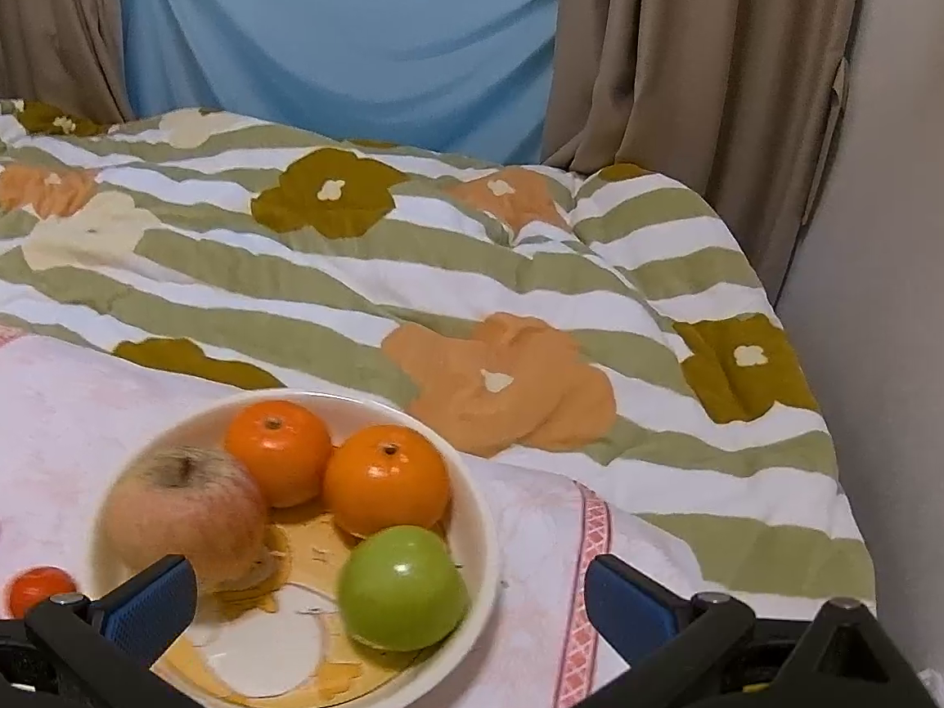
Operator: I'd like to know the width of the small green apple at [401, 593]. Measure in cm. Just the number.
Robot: 5.3
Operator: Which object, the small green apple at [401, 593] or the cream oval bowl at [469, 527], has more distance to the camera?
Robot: cream oval bowl
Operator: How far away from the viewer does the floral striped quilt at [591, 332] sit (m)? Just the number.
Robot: 0.737
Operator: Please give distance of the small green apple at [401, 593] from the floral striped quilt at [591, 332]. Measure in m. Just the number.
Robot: 0.586
